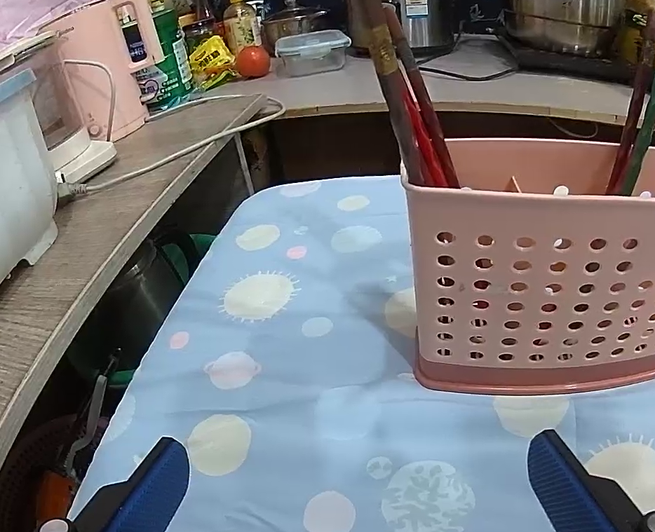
How far does the point at column 177, row 377 lie from the point of view of this shot?
Options: 31 centimeters | 7 centimeters | 19 centimeters | 12 centimeters
=> 31 centimeters
Which is further into the scene, the point at column 606, row 430 or the point at column 312, row 118?
Options: the point at column 606, row 430 | the point at column 312, row 118
=> the point at column 312, row 118
Camera-to-point at column 380, row 400 range?
Options: 113 centimeters | 230 centimeters | 27 centimeters | 55 centimeters
=> 27 centimeters
Of the two, the point at column 567, row 21 and the point at column 219, row 524, which is closest to the camera?
Options: the point at column 219, row 524 | the point at column 567, row 21
=> the point at column 219, row 524
Say how far the point at column 606, row 430 is from the point at column 312, row 118.
Options: 9 centimeters | 36 centimeters | 71 centimeters | 18 centimeters
=> 71 centimeters
How far is the point at column 447, row 521 from me, looking through this camera?
Options: 10 centimeters | 20 centimeters
=> 20 centimeters
